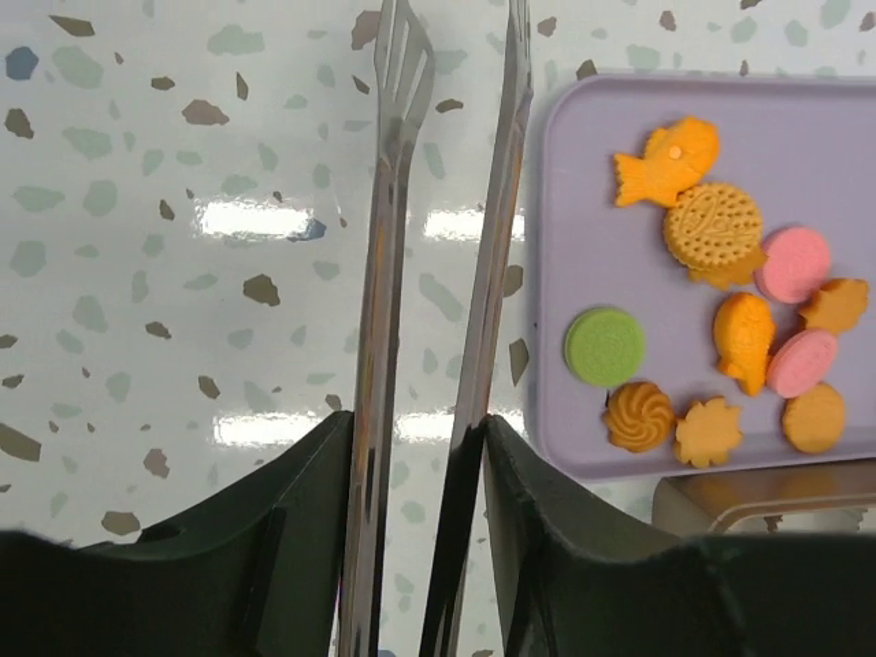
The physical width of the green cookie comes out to 1.8 inches.
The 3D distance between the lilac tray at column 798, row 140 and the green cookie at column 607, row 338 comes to 6.2 inches.
